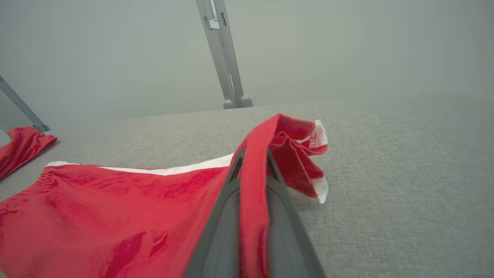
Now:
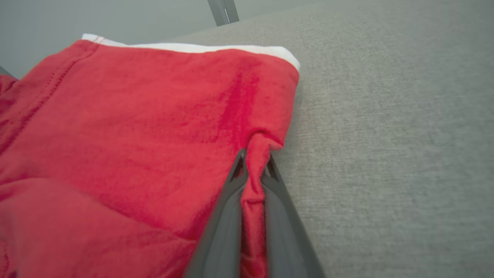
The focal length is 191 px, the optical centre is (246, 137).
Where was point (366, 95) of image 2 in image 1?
[320, 228]
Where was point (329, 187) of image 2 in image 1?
out of view
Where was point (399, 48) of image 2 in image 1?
[353, 181]
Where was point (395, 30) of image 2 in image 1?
[353, 160]
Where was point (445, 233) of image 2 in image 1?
out of view
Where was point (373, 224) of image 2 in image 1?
out of view
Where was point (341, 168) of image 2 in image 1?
out of view
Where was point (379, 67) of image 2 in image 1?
[334, 199]
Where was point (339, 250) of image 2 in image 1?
out of view
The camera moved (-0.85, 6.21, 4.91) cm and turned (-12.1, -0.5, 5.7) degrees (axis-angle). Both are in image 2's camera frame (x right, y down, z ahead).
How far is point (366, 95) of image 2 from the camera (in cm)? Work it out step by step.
In image 1: (320, 228)
Lens distortion: small
With the camera's turn undone = (320, 228) rotated by (12.1, 0.5, -5.7) degrees = (323, 176)
Shift in y = 176 − 95 = 81 px
Pixels from centre = 176 − 137 = 39 px
Depth = (focal length × move down − pixels from centre × move ahead) ÷ shift = (191 × 6.21 − 39 × 4.91) ÷ 81 = (1186.11 − 191.49) ÷ 81 = 994.62 ÷ 81 = 12.3 cm
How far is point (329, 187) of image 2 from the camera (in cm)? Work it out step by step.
In image 1: out of view, so can't triangulate
Depth ≈ 9.5 cm
